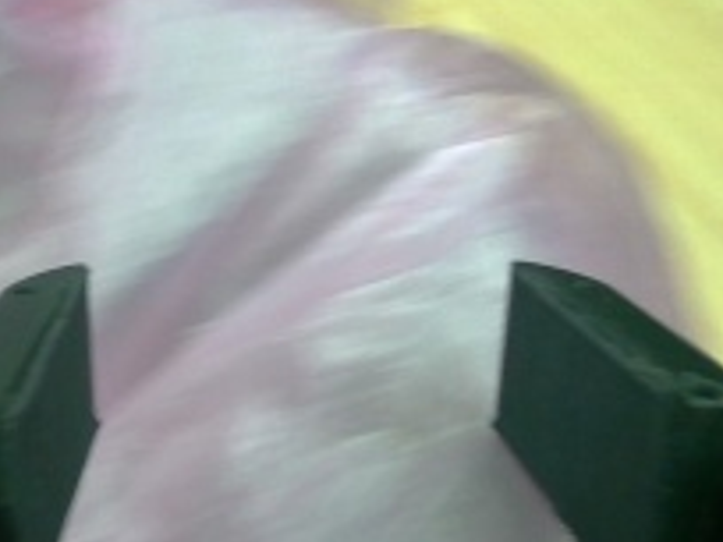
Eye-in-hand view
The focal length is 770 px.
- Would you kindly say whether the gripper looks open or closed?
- The gripper looks open, with a wide gap between its two fingers.
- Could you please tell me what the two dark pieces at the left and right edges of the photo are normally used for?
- They appear to be gripper fingers, which are normally used for grasping and holding objects.
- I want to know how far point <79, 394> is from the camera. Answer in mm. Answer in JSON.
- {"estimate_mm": 87}
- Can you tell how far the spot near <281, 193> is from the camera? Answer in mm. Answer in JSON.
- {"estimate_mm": 147}
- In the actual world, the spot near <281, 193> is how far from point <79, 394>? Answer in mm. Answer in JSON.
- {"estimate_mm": 69}
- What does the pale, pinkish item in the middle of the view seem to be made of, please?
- It seems to be made of a thin, flexible material, such as plastic film or fabric.
